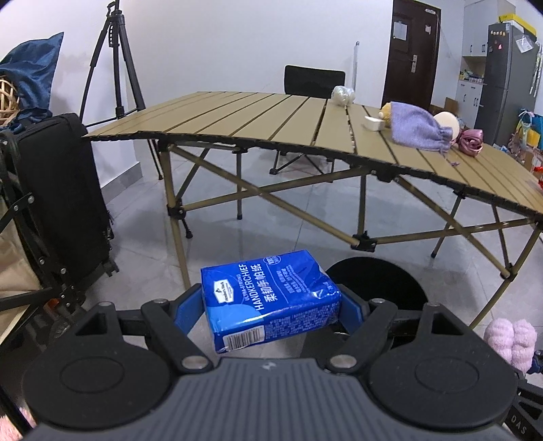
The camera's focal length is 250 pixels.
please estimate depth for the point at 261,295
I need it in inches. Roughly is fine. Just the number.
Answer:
5
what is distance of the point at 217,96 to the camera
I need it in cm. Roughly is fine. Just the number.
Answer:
72
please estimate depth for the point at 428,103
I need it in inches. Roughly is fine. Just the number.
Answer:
128
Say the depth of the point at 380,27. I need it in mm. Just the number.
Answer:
1312
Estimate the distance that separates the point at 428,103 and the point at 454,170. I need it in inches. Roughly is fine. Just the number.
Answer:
167
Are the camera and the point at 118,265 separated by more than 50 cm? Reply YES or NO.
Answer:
YES
